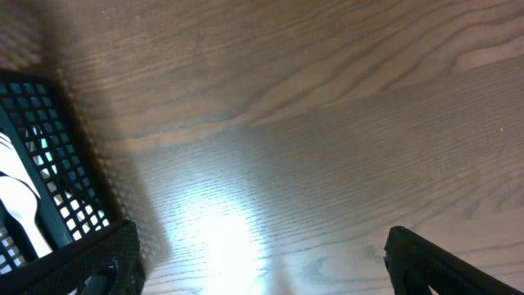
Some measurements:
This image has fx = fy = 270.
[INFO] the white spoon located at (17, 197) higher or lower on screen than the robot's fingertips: higher
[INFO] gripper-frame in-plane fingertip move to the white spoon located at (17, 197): 26.5 cm to the left, then 9.8 cm down
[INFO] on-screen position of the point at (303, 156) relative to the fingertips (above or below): above
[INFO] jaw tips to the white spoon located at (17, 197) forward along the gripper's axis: 16.4 cm
